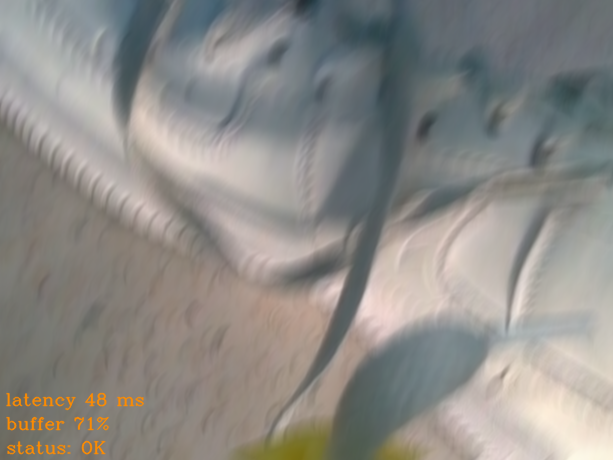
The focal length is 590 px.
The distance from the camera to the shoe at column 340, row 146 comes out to 13.8 cm.
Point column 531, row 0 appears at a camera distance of 32.2 cm.
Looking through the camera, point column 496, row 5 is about 30.6 cm away.
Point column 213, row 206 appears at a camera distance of 15.5 cm.
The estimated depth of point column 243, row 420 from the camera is 18.0 cm.
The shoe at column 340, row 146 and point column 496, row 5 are 21.6 cm apart.
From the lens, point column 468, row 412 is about 19.3 cm away.
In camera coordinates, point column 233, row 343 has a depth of 18.6 cm.
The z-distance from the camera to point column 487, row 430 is 19.3 cm.
